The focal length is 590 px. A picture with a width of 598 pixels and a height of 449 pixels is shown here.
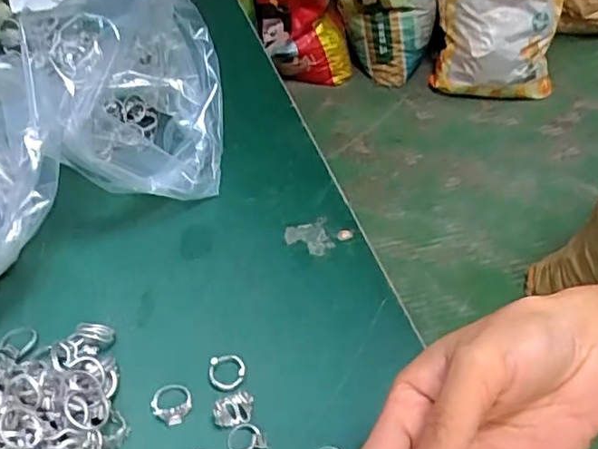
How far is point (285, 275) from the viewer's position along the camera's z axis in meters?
0.383

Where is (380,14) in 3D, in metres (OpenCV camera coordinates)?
(0.234, -0.603, 1.734)

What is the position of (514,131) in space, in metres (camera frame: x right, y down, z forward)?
(0.606, -0.259, 1.683)

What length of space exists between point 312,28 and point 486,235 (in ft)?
2.604

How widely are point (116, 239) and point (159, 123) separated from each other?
0.402 ft

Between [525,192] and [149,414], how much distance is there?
1.366 metres

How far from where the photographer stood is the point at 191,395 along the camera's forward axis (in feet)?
1.064

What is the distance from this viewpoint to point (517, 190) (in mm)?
1510

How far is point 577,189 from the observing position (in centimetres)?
151.5

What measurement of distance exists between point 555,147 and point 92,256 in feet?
4.967

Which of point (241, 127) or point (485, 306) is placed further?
point (485, 306)

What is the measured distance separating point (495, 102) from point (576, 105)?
244 millimetres

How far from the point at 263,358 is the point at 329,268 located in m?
0.078

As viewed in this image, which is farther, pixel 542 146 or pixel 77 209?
pixel 542 146

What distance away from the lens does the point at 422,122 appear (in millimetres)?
1694

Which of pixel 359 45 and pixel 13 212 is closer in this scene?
pixel 13 212

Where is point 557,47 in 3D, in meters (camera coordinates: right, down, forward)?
(0.792, -0.539, 1.842)

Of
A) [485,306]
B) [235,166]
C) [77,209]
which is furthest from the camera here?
[485,306]

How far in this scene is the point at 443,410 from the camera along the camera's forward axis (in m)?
0.219

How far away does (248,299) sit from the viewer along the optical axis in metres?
0.373

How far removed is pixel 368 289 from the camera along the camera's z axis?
375 millimetres

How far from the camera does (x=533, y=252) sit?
4.432 feet

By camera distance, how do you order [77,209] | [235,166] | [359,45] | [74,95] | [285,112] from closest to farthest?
1. [74,95]
2. [77,209]
3. [235,166]
4. [285,112]
5. [359,45]
